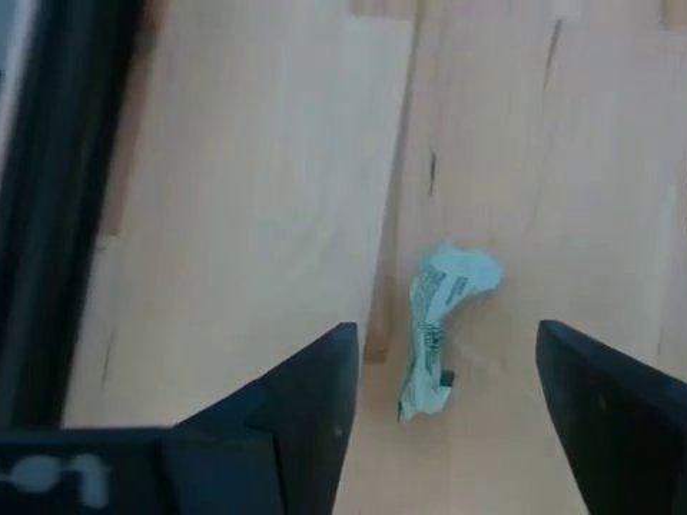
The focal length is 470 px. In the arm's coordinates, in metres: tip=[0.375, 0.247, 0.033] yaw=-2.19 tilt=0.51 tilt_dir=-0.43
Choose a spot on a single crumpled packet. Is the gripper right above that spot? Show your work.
Single crumpled packet: pixel (437, 331)
Where the gripper would land: (454, 341)
Error right in the picture ≈ -0.005 m
Error up in the picture ≈ 0.003 m
Picture right, in the arm's axes = (cos(yaw), sin(yaw)) = (cos(-2.19), sin(-2.19)) = (-0.580, -0.814)
Picture up, in the arm's axes = (-sin(yaw), cos(yaw)) = (0.814, -0.580)
Move = error right × picture right + error up × picture up = -0.005 × (-0.580, -0.814) + 0.003 × (0.814, -0.580) = (0.005, 0.002) m
Target = tip + move = (0.375, 0.247) + (0.005, 0.002) = (0.380, 0.249) m
Length of the move = √(0.005² + 0.002²) = 0.005 m
Lined up (within 0.02 m)? 0.005 < 0.02, so yes
